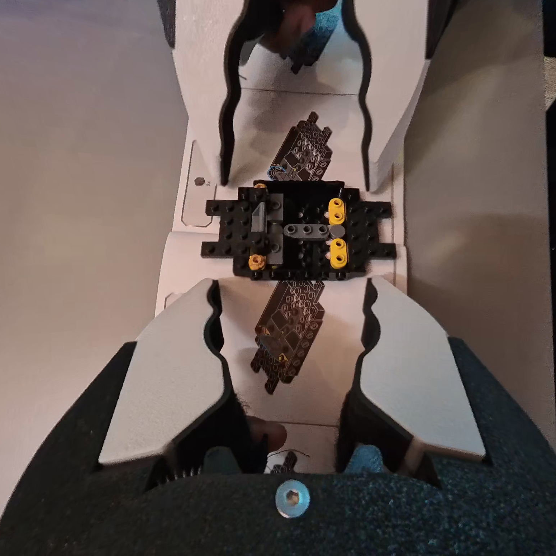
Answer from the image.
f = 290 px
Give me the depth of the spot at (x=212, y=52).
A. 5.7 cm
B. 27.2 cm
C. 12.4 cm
C
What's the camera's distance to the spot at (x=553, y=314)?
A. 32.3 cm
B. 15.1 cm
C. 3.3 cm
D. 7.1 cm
B
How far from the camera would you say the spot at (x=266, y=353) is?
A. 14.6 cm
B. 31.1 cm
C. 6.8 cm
A
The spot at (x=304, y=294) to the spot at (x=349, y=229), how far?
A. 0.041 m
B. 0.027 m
A
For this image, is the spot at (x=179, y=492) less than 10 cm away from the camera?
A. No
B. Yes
B
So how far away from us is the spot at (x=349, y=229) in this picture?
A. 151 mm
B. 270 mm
A
